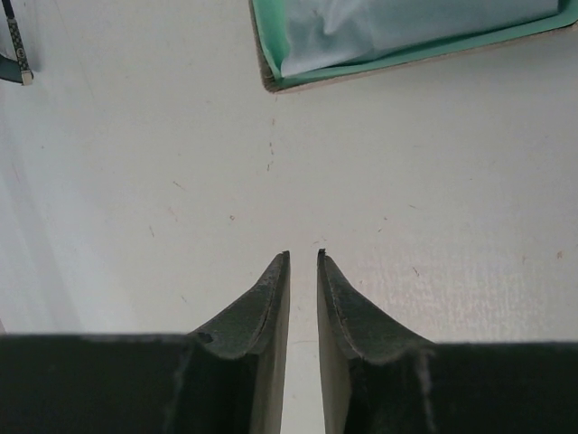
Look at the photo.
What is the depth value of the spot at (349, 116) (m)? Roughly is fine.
0.23 m
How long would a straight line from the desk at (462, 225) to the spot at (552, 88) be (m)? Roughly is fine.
0.08 m
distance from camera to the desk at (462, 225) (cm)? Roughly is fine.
21 cm
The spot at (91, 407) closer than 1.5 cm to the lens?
No
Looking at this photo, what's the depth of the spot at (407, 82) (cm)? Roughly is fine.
20 cm
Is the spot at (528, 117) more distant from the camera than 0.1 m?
Yes
